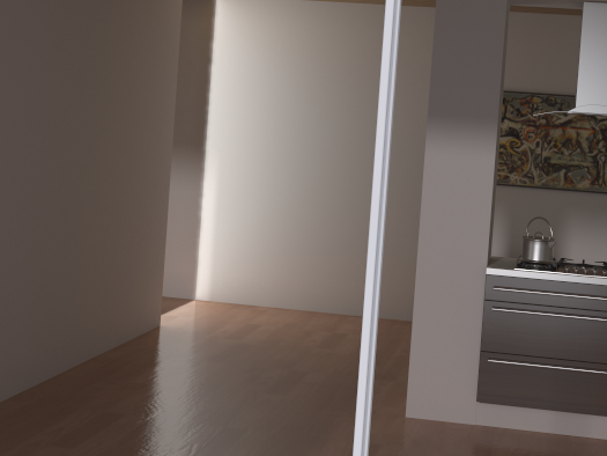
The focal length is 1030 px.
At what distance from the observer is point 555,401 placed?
18.6 ft

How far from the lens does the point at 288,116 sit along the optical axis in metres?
8.97

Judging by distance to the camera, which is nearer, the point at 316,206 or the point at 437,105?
the point at 437,105

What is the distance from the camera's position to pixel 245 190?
359 inches

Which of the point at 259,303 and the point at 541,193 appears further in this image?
the point at 259,303

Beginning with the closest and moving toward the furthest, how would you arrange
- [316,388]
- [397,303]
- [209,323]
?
[316,388] → [209,323] → [397,303]

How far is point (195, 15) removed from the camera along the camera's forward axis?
29.8ft

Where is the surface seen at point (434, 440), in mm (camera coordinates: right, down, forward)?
(700, 1130, 5526)

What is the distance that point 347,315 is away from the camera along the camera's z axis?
8.98m

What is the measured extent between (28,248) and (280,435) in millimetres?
1787

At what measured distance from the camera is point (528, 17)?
842cm

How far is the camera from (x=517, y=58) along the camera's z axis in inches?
333

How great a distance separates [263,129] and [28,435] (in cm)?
430

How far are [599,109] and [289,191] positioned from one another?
12.7 ft

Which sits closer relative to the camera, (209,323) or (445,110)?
(445,110)

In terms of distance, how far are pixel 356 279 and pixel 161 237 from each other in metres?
1.88

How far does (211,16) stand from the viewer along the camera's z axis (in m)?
9.06

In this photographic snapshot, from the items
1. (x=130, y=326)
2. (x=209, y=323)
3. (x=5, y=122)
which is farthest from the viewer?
(x=209, y=323)

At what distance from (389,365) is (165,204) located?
2133 millimetres

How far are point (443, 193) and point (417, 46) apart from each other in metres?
3.18

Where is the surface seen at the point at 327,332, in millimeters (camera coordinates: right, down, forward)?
(197, 822, 8191)

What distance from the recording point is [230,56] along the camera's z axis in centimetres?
905

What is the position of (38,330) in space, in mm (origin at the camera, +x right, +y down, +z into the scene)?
(-1527, 586, 6186)
